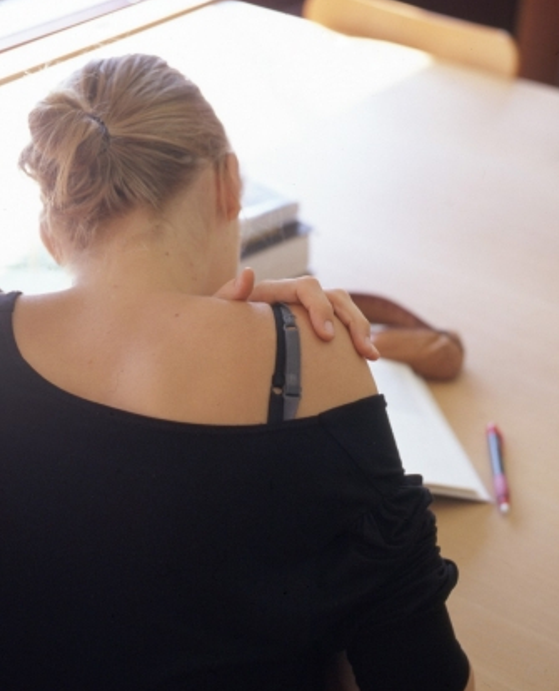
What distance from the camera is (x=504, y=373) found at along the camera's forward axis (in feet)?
4.31

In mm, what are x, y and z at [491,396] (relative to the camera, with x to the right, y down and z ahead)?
(252, 60, 1279)

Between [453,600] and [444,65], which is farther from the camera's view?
[444,65]

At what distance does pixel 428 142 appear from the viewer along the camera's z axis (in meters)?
1.82

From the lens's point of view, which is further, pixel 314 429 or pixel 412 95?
pixel 412 95

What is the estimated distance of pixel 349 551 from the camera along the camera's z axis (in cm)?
83

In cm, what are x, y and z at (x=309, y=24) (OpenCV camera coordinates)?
(6, -66, 218)

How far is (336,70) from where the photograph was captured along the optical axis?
2011 millimetres

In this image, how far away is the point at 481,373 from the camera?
1317mm

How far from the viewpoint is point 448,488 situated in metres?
1.12

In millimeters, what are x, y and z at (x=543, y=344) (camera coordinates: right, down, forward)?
(334, -1, 1355)

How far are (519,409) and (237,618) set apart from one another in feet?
1.82

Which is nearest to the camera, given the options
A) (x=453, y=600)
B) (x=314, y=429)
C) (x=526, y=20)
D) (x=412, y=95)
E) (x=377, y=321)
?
(x=314, y=429)

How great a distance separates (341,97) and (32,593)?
51.6 inches

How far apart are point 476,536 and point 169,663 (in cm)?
39

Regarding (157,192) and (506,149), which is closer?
(157,192)

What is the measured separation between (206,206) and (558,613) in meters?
0.50

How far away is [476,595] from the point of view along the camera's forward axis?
1.03 meters

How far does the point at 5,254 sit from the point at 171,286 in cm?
56

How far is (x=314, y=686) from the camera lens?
93 centimetres

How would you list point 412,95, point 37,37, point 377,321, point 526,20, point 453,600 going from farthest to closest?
point 526,20, point 412,95, point 37,37, point 377,321, point 453,600

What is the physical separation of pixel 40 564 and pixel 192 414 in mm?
165

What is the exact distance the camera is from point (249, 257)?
1358 mm
